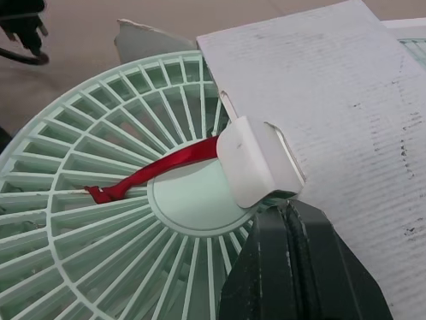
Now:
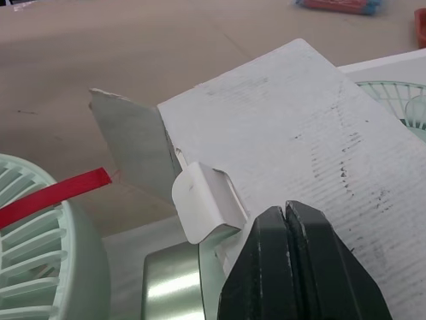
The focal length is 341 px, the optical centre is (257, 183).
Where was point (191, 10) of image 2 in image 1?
out of view
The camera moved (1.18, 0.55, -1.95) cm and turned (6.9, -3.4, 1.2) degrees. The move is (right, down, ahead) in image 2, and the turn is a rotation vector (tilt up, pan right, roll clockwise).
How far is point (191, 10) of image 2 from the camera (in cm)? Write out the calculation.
In image 1: out of view, so can't triangulate
Estimated depth: about 46.4 cm
